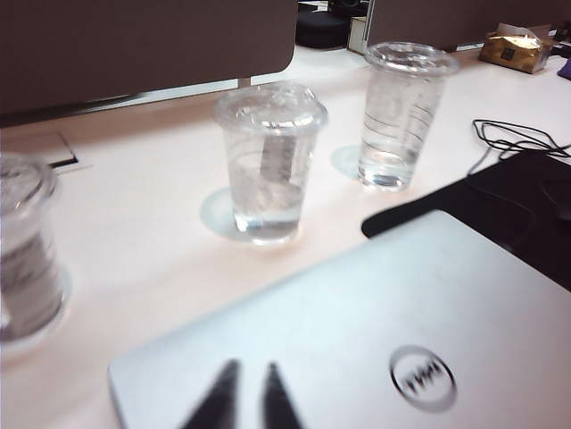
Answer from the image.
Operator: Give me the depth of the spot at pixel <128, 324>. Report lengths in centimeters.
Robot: about 30.3 cm
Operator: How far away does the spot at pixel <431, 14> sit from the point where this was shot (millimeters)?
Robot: about 930 mm
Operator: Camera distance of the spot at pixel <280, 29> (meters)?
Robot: about 0.707 m
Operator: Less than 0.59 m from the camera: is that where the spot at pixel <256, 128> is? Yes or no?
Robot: yes
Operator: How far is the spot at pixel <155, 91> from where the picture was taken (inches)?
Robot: about 27.4 in
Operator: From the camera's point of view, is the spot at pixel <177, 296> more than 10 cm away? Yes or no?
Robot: yes
